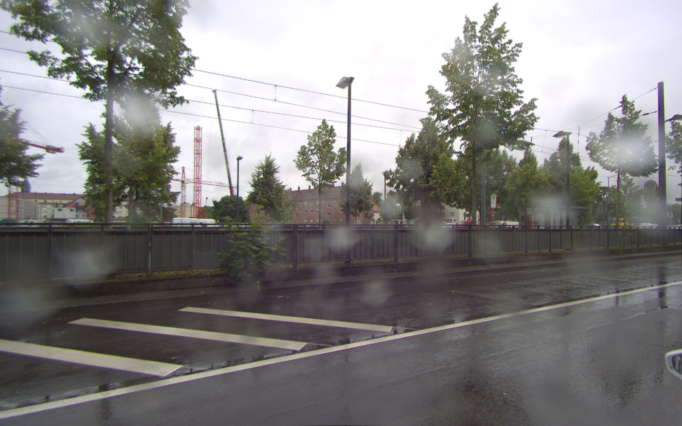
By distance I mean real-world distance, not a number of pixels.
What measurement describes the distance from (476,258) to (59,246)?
9971mm

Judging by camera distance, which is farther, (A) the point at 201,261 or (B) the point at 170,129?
(B) the point at 170,129

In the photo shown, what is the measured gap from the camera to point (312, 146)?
72.9ft

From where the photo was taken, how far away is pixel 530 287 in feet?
40.6

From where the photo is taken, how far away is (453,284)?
33.8 ft

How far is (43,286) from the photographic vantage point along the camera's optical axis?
5.57m

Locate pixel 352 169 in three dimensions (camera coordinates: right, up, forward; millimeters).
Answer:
(994, 4614, 36761)

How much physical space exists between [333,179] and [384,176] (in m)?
22.1

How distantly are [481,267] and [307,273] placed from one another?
5306 millimetres

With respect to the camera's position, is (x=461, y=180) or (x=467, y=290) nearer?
(x=467, y=290)

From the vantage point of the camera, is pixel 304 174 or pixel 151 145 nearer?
pixel 151 145

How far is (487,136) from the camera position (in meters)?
11.9

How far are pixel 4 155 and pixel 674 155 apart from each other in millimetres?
43401

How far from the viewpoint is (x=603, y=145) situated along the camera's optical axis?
55.7ft

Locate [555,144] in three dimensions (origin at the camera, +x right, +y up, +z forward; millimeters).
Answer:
(35028, 11293, 57836)

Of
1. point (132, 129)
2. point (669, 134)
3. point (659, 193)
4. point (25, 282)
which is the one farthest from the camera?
point (669, 134)

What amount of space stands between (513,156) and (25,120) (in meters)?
49.0

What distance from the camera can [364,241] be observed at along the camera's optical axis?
28.8ft

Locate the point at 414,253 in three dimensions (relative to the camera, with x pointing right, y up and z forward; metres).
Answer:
(1.94, -1.00, 9.57)

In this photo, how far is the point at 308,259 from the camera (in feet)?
26.2

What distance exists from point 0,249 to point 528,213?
115 feet

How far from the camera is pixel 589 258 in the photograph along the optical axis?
13.0 meters

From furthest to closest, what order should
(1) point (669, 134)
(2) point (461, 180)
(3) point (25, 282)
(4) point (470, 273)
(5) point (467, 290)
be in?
(2) point (461, 180)
(1) point (669, 134)
(5) point (467, 290)
(4) point (470, 273)
(3) point (25, 282)
